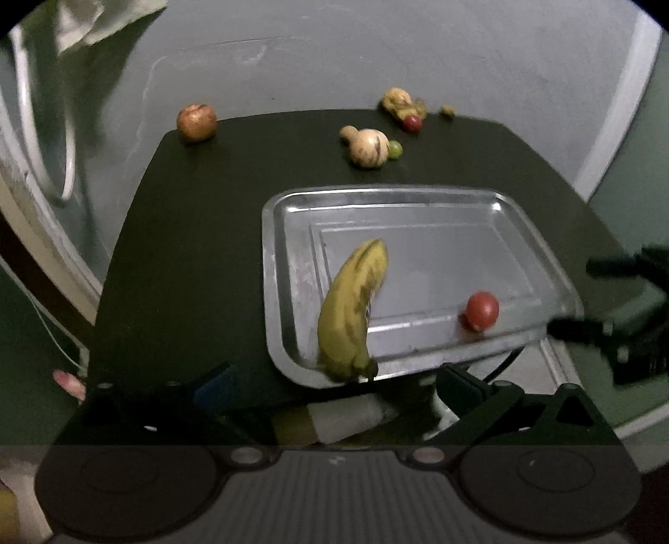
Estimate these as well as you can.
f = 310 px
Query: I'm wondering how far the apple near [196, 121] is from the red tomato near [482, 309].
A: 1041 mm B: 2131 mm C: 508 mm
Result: C: 508 mm
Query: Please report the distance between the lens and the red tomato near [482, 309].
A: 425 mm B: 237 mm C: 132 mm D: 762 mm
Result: B: 237 mm
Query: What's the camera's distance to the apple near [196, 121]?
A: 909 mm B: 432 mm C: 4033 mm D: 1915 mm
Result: B: 432 mm
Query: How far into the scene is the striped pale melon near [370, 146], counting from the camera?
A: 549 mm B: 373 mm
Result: B: 373 mm
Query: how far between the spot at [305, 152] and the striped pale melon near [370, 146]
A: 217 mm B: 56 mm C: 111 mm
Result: C: 111 mm
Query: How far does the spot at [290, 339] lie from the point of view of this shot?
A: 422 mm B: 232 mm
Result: B: 232 mm
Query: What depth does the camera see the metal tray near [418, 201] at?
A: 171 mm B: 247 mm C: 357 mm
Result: C: 357 mm
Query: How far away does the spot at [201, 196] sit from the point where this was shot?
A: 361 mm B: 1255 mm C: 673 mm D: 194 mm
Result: A: 361 mm
